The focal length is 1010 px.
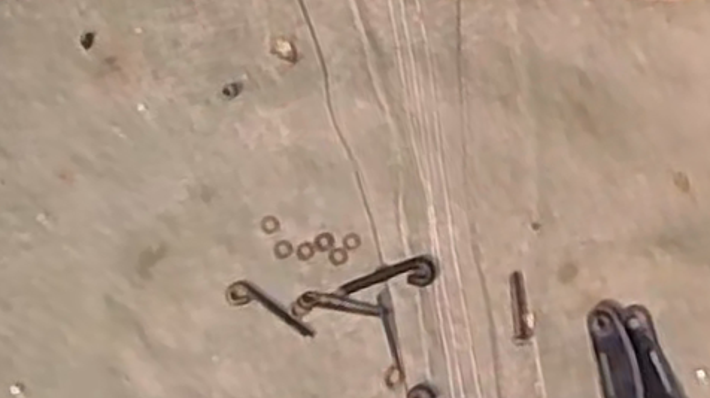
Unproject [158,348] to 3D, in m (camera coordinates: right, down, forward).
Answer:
(-0.124, 0.094, 0.644)

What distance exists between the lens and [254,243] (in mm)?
665

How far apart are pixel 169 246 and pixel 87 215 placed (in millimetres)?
58

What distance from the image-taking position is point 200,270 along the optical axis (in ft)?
2.17

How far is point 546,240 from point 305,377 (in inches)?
7.15

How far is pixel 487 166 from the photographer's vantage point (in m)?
0.68

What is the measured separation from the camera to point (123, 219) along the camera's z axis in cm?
66.7

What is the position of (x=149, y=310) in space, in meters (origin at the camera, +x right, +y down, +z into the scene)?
(-0.131, 0.071, 0.650)

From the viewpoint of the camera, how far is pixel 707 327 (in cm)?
65.8

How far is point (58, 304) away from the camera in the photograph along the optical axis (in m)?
0.65

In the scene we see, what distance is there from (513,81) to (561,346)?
18.2cm

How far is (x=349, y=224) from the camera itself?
670 millimetres

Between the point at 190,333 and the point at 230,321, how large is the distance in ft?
0.09

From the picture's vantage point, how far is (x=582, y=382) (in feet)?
2.12

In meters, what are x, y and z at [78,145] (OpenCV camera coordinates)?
(-0.186, -0.036, 0.677)

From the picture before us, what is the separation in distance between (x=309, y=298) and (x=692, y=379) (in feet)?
0.83

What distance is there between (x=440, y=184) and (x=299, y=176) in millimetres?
95

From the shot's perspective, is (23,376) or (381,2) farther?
(381,2)

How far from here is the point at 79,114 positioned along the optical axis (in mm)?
681
